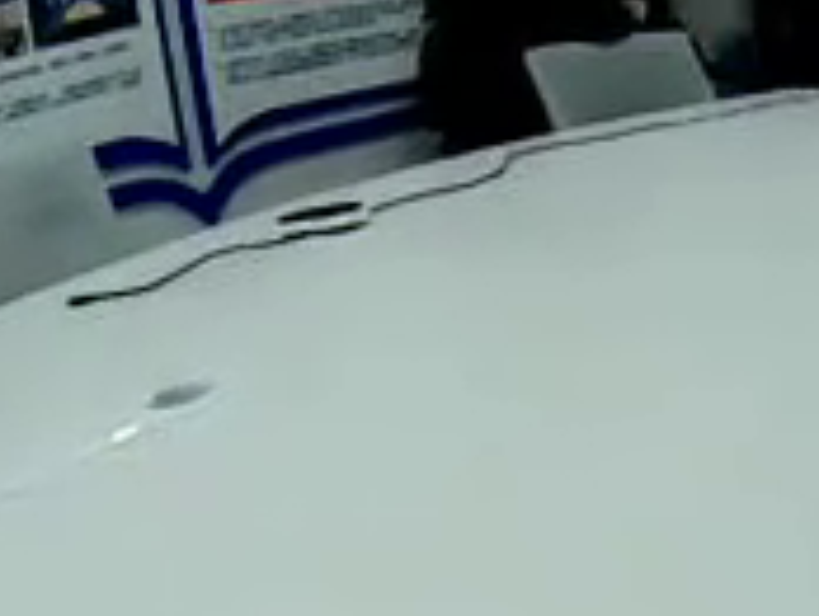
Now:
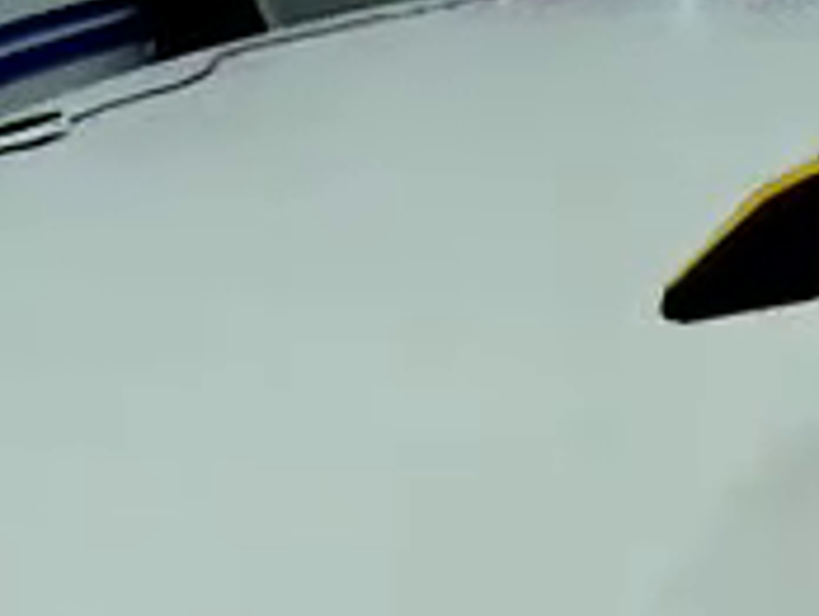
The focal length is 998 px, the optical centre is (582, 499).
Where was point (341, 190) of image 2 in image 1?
[633, 302]
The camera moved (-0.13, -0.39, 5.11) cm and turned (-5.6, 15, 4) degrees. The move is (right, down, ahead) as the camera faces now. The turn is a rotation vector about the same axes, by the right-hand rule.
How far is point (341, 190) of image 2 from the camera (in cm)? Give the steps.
Match in image 1: (633, 302)
Lens distortion: too large to triangulate
Estimated depth ≈ 50.2 cm
